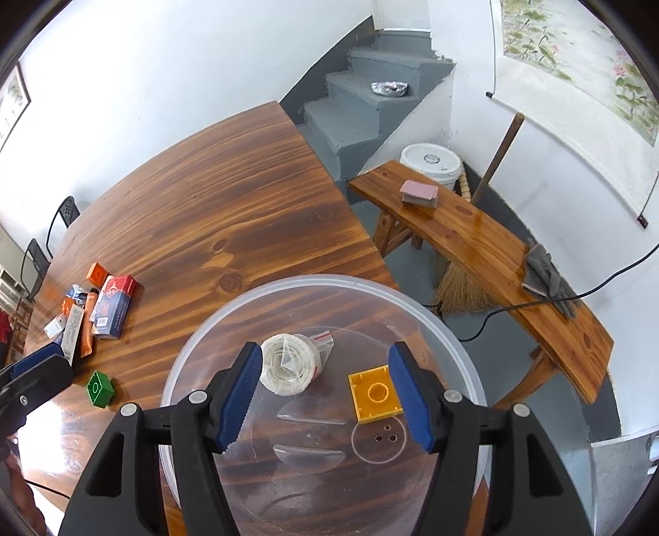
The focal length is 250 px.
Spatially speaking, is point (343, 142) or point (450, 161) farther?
point (343, 142)

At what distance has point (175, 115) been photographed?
4.315 feet

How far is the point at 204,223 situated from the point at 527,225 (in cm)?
113.1

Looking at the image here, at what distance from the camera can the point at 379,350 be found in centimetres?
17.9

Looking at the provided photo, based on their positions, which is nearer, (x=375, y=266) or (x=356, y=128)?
(x=375, y=266)

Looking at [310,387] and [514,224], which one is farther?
[514,224]

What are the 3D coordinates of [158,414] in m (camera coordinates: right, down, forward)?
(-0.058, 0.046, 0.065)

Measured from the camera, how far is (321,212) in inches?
10.79

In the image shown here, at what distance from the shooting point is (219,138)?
0.517 meters

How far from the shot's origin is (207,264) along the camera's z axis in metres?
0.267

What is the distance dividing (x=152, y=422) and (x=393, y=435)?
143 mm

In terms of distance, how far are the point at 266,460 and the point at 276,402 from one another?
46mm

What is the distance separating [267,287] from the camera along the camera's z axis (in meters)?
0.188

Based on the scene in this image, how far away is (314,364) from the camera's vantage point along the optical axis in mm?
144

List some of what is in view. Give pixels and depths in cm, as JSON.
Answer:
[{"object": "bench", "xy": [473, 240], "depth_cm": 58.0}, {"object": "yellow brick", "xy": [373, 391], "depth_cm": 14.4}]

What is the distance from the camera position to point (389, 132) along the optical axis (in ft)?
3.455

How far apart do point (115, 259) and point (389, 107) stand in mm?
1182

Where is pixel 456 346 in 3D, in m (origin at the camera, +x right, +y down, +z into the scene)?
(0.081, 0.040, 0.138)
